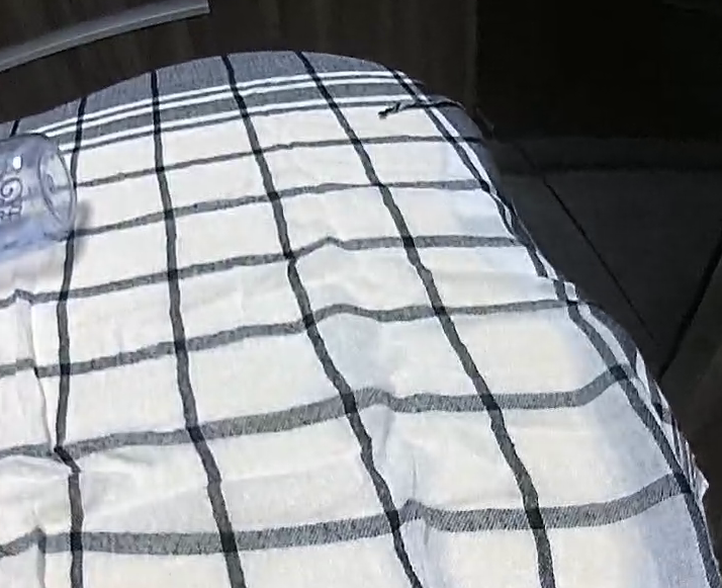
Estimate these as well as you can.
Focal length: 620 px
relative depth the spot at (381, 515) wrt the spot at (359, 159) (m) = -0.168
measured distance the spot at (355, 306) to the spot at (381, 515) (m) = 0.103
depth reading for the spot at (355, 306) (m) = 0.280
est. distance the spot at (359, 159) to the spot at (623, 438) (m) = 0.227
